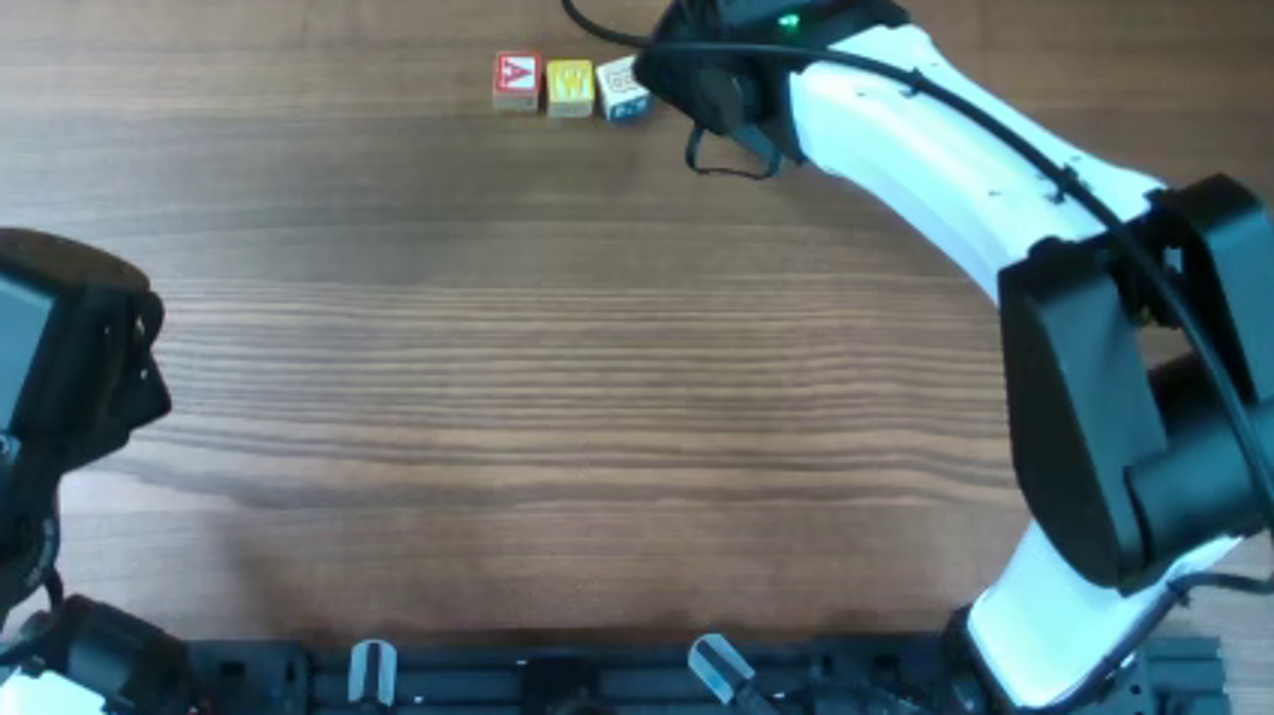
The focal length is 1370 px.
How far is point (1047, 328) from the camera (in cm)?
45.0
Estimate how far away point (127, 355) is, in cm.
59.3
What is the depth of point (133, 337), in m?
0.592
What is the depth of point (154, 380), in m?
0.599
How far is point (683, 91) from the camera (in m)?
0.822
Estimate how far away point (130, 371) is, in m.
0.594
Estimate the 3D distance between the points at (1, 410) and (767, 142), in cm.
51.6
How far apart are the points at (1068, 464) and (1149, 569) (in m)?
0.046
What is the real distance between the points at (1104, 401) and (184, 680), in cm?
47.8
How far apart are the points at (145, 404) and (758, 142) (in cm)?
40.4
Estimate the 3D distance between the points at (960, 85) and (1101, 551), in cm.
19.6
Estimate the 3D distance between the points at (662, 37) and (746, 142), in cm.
8.1
